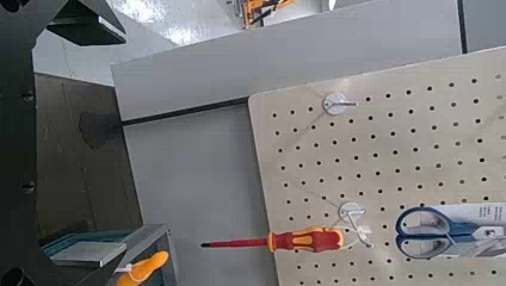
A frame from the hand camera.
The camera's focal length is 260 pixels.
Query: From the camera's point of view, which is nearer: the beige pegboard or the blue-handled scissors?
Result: The blue-handled scissors
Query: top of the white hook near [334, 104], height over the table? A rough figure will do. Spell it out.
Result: Three centimetres
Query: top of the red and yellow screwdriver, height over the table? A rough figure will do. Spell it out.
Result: Twelve centimetres
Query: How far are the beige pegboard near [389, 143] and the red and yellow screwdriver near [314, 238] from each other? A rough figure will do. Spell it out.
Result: Nineteen centimetres
